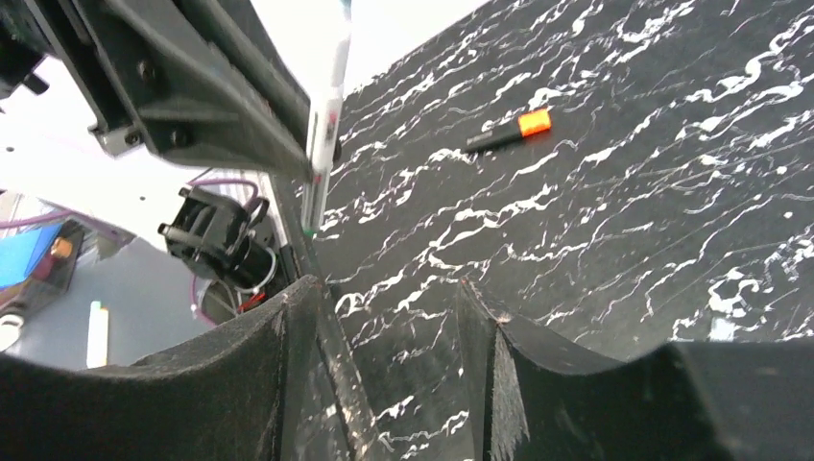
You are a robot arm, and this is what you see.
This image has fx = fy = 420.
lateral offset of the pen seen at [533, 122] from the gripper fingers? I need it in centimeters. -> Estimate: 16.2 centimeters to the right.
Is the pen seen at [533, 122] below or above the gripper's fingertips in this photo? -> In the photo, the pen seen at [533, 122] is above the gripper's fingertips.
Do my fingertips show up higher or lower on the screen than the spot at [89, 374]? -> The fingertips are higher in the shot.
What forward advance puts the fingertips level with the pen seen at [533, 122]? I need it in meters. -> Still 0.337 meters.
